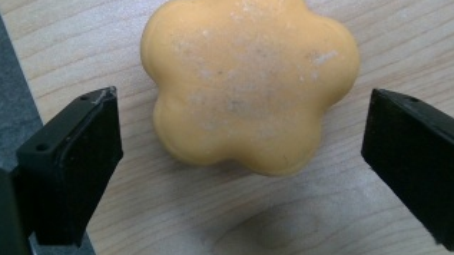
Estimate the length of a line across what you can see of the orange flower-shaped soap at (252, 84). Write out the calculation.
Physical size ≈ 5.8 cm
Edges: (167, 1), (315, 146)
Size in the image = sqrt((315 - 167)^2 + (146 - 1)^2) = 207 px
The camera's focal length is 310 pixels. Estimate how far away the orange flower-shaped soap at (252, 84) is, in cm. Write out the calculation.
Distance from the camera = focal length * physical size / size in the image = 310 * 5.8 / 207 = 8.7 cm
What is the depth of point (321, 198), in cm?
12.2
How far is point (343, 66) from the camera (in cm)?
8.3
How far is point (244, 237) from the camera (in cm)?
12.5
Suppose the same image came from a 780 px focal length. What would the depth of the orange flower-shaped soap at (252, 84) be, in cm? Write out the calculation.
Distance from the camera = focal length * physical size / size in the image = 780 * 5.8 / 207 = 21.9 cm
